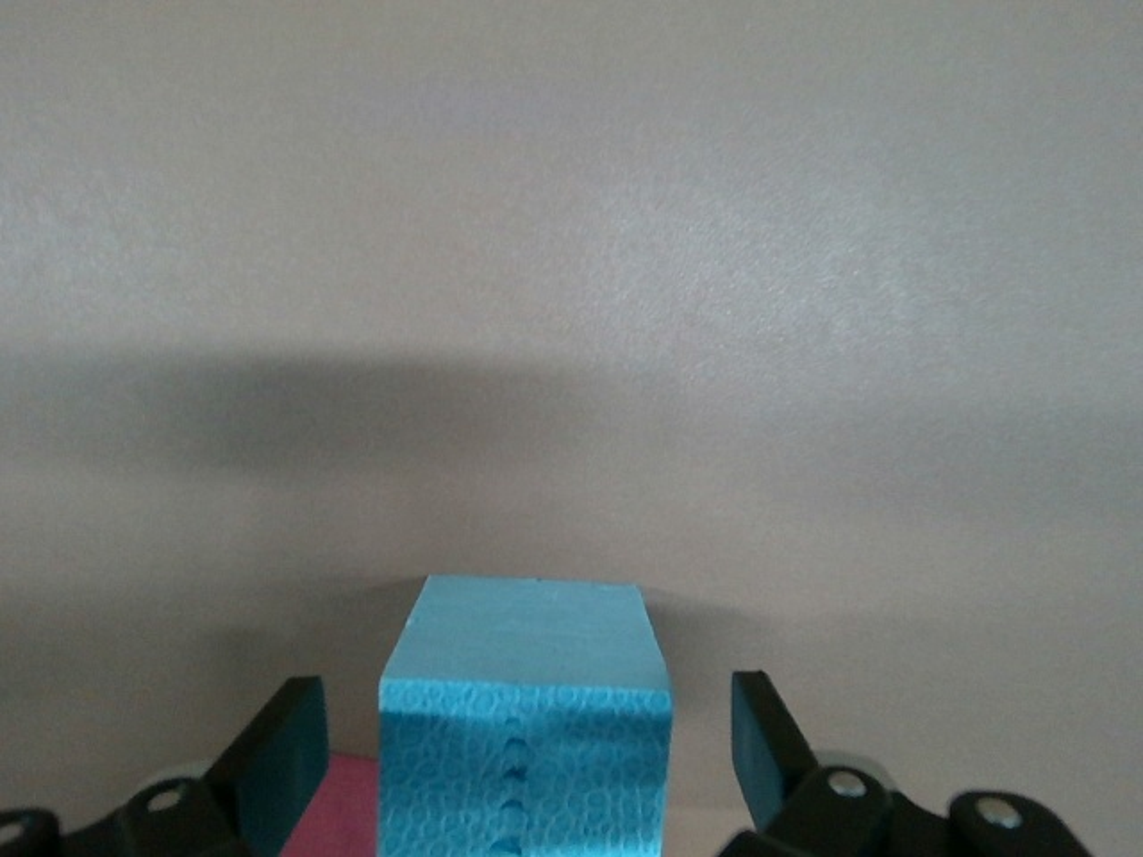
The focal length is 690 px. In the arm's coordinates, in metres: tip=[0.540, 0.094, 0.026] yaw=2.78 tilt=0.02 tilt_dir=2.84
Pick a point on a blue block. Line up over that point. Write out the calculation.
Blue block: at (525, 688)
Going straight down, the gripper lands at: (530, 682)
Error right in the picture: about 0.001 m
Error up in the picture: about 0.012 m
Picture right, in the arm's axes = (cos(yaw), sin(yaw)) = (cos(2.78), sin(2.78)) = (-0.935, 0.354)
Picture up, in the arm's axes = (-sin(yaw), cos(yaw)) = (-0.354, -0.935)
Move = error right * picture right + error up * picture up = 0.001 * (-0.935, 0.354) + 0.012 * (-0.354, -0.935) = (-0.005, -0.011) m
Goal = tip + move = (0.540, 0.094) + (-0.005, -0.011) = (0.535, 0.083) m
Distance to move = sqrt((-0.005)^2 + (-0.011)^2) = 0.012 m
Already lined up (within 0.02 m)? 0.012 < 0.02, so yes
